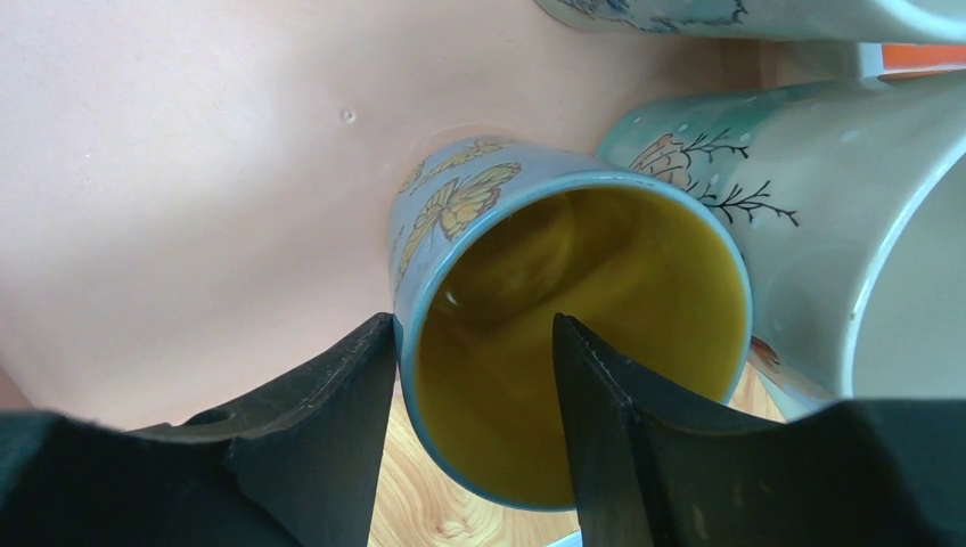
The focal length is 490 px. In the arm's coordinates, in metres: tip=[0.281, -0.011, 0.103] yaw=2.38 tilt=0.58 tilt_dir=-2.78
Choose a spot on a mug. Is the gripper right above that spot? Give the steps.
Mug: pixel (534, 233)
Going straight down, the gripper lands at: (421, 255)
Error right in the picture ≈ 0.045 m
Error up in the picture ≈ 0.012 m
Picture right, in the arm's axes = (cos(yaw), sin(yaw)) = (cos(2.38), sin(2.38)) = (-0.724, 0.690)
Picture up, in the arm's axes = (-sin(yaw), cos(yaw)) = (-0.690, -0.724)
Move = error right * picture right + error up * picture up = 0.045 * (-0.724, 0.690) + 0.012 * (-0.690, -0.724) = (-0.041, 0.022) m
New position = tip + move = (0.281, -0.011) + (-0.041, 0.022) = (0.240, 0.011) m
Length of the move = sqrt((-0.041)^2 + 0.022^2) = 0.047 m
Lined up (within 0.02 m)? 0.047 >= 0.02, so no
